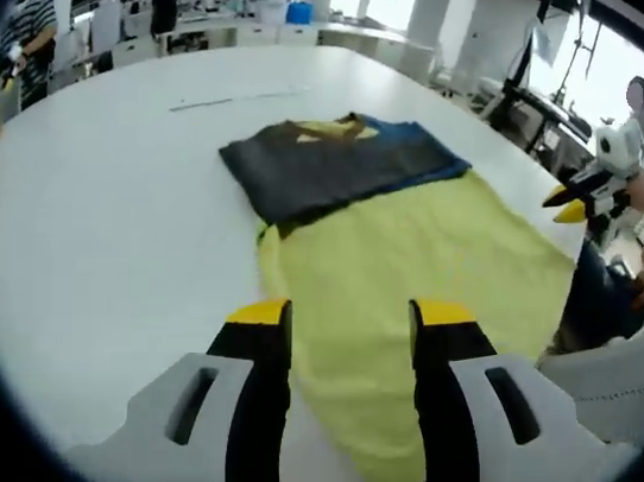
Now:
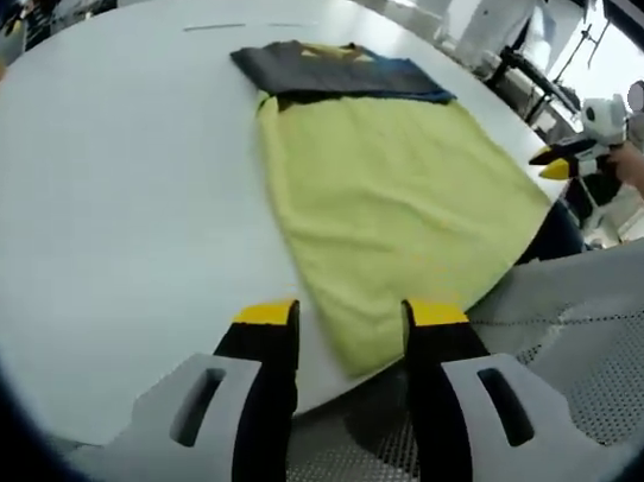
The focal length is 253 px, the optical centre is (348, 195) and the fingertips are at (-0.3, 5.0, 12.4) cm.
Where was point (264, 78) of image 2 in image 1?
[260, 198]
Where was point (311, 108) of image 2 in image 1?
[318, 227]
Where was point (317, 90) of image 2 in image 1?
[322, 205]
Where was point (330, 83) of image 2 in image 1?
[336, 188]
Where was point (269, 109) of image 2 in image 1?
[269, 243]
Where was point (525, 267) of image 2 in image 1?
[553, 360]
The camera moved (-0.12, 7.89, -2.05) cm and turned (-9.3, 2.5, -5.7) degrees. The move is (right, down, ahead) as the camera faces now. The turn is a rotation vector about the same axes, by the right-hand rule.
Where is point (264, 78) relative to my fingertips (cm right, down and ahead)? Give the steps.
Same point in image 1: (260, 198)
Lens distortion: too large to triangulate
Depth ≈ 24.2 cm
Right of the camera ≈ -9.2 cm
Down from the camera ≈ -12.6 cm
Offset = (right, down, depth) − fingertips = (-9.2, -12.6, 24.2) − (-0.3, 5.0, 12.4) = (-8.9, -17.6, 11.8) cm
Between the fingers? no
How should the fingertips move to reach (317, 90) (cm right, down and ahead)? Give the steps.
Same point in image 1: (322, 205)
Lens distortion: too large to triangulate
Depth ≈ 25.8 cm
Right of the camera ≈ -3.4 cm
Down from the camera ≈ -11.4 cm
Offset = (right, down, depth) − fingertips = (-3.4, -11.4, 25.8) − (-0.3, 5.0, 12.4) = (-3.1, -16.4, 13.4) cm
Between the fingers? no
